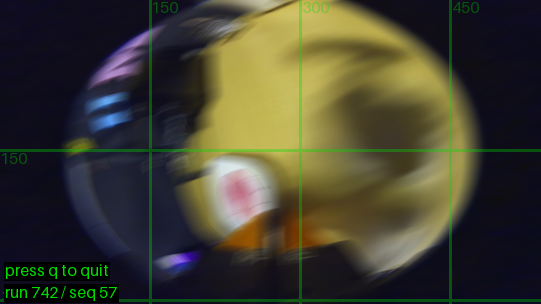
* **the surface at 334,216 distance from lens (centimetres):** 11.5
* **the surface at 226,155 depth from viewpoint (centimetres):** 21.1
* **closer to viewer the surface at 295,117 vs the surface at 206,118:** surface at 295,117
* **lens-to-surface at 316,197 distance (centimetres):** 12.4
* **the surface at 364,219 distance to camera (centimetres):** 9.6
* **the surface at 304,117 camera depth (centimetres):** 12.0
